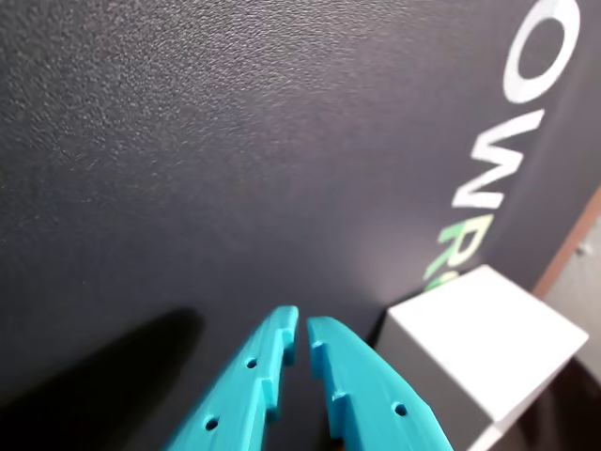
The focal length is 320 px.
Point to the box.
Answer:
(483, 338)

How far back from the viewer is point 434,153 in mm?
160

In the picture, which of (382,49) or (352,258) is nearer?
(382,49)

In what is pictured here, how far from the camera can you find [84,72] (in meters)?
0.07

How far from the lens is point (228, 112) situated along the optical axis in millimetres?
96

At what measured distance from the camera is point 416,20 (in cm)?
11.5

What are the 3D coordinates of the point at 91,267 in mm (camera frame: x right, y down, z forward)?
(-55, 6, 98)

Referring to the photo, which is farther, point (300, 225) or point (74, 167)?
point (300, 225)

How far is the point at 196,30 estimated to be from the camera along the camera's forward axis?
82 millimetres

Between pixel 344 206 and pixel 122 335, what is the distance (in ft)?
0.34

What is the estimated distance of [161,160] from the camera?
0.09m

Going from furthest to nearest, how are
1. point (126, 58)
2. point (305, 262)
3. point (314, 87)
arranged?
point (305, 262)
point (314, 87)
point (126, 58)

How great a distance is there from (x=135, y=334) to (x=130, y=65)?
0.09m

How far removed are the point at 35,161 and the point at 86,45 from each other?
0.03 m

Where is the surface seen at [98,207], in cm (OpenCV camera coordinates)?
(-4.9, -1.1, 9.0)

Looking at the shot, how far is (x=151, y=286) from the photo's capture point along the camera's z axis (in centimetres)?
11.2

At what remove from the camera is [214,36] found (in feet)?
0.28

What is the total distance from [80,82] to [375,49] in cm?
9.2
